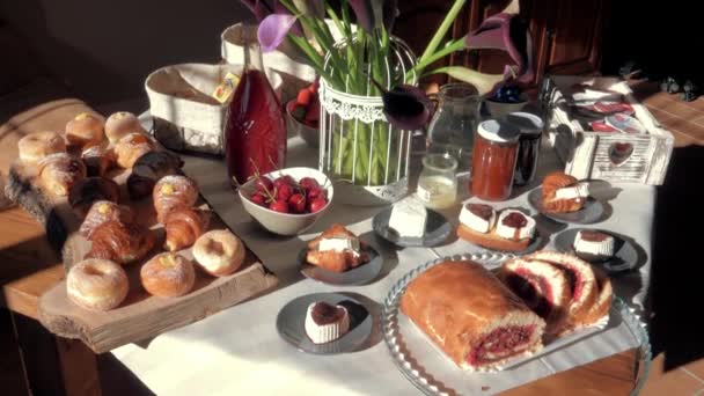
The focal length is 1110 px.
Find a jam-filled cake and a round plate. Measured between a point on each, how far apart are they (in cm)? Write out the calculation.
Jam-filled cake: at (471, 315), depth ≈ 154.5 cm
Round plate: at (298, 323), depth ≈ 161.5 cm
Gap in the image plane ≈ 24.5 cm
Depth gap = 161.5 - 154.5 = 7.0 cm
Straight-line distance = √(gap in the image plane² + depth gap²) = √(24.5² + 7.0²) = 25.5 cm
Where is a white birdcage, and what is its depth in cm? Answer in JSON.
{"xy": [365, 138], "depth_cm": 183.0}
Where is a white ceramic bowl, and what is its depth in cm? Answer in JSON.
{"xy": [286, 218], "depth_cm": 174.6}
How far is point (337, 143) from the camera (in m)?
1.862
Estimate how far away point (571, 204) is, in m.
1.870
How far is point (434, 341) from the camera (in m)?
1.570
